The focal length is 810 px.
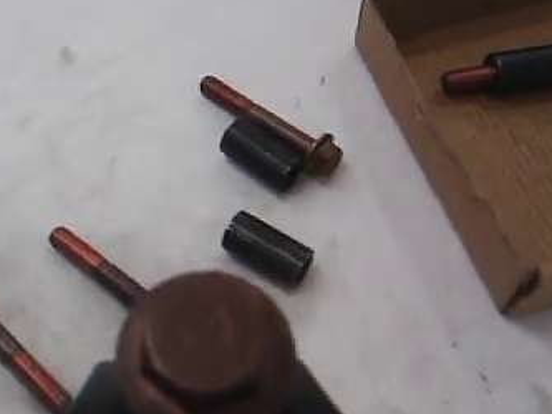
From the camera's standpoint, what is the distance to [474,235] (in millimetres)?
324

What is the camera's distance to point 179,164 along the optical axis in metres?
0.351

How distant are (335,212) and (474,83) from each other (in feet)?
0.295

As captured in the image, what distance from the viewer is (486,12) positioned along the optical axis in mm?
394

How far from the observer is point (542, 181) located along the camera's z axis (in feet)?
1.174

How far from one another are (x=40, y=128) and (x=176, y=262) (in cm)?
9.2

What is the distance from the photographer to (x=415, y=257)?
336 mm

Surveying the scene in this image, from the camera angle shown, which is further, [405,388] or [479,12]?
[479,12]

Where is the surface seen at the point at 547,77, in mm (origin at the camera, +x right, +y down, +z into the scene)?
(118, -57, 369)

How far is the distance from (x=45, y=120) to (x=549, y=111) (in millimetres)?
226

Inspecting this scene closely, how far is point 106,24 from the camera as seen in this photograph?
0.390m

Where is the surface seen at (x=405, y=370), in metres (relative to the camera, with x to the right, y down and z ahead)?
(0.048, 0.061, 0.312)

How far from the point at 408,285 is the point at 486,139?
0.082m

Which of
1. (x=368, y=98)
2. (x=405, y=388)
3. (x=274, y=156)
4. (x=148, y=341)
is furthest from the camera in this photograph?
(x=368, y=98)

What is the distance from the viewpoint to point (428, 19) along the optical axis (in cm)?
38.2

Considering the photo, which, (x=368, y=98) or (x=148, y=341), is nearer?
(x=148, y=341)

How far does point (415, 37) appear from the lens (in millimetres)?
387

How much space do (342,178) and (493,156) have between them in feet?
0.218

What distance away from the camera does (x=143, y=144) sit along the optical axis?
1.167 feet

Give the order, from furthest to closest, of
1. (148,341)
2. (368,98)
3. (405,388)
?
(368,98) > (405,388) > (148,341)

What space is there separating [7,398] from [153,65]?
16.7cm

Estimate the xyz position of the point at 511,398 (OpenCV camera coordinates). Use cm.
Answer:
(8.5, 7.0, 30.9)

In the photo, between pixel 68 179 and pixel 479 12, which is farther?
pixel 479 12
